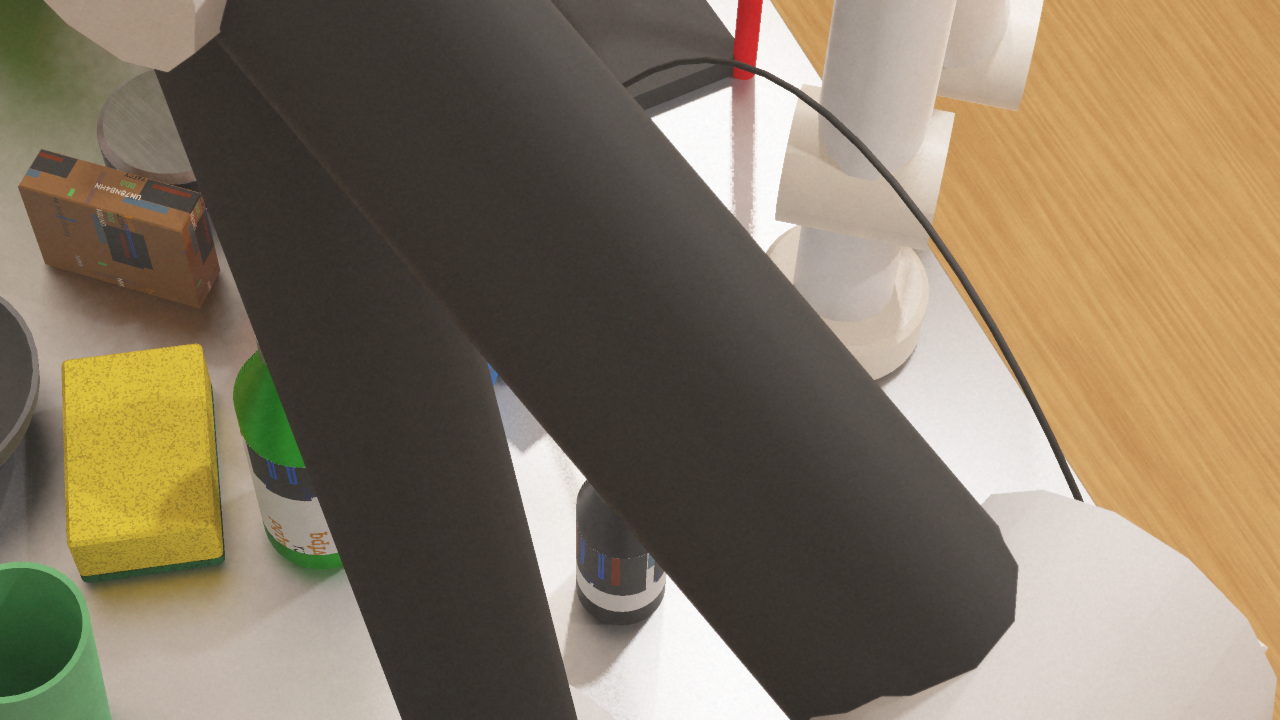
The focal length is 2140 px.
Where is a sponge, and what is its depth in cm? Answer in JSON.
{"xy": [141, 463], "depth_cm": 105.3}
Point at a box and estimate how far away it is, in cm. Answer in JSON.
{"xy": [120, 228], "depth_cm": 111.0}
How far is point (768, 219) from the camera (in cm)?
119.5
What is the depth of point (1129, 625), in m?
0.460
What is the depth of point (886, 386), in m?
1.136
